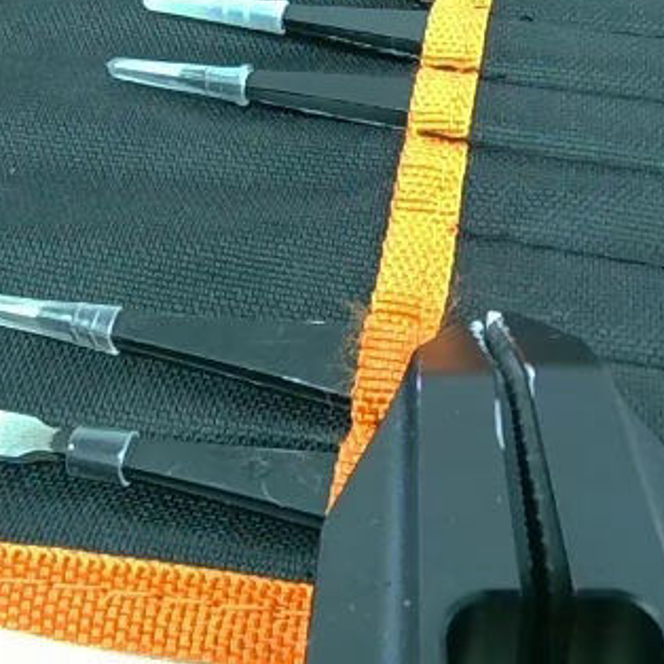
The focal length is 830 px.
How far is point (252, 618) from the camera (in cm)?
8.8
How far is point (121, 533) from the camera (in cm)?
9.3
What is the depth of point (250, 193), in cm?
12.1
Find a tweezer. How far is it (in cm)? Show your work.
Pixel: (392, 32)
Edge pixels: (173, 15), (424, 34)
Apparent size = sqrt((424 - 173)^2 + (34 - 15)^2) = 252 px
True size: about 4.4 cm
Depth = focal length * true size / apparent size = 830 * 4.4 / 252 = 14.5 cm
